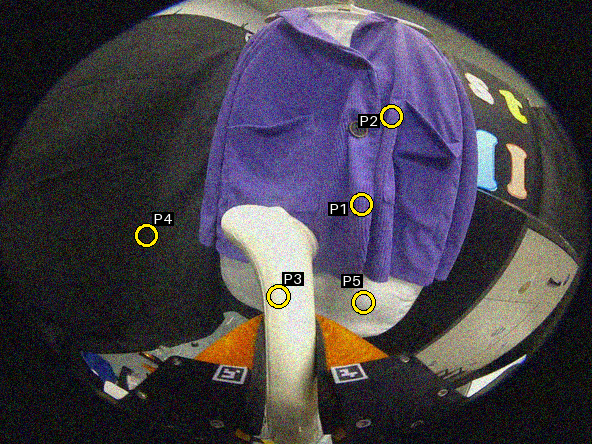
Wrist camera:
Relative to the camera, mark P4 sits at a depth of 626 mm.
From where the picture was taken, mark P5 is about 217 mm away.
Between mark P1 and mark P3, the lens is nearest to mark P3.
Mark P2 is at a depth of 165 mm.
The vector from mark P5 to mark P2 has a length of 243 mm.
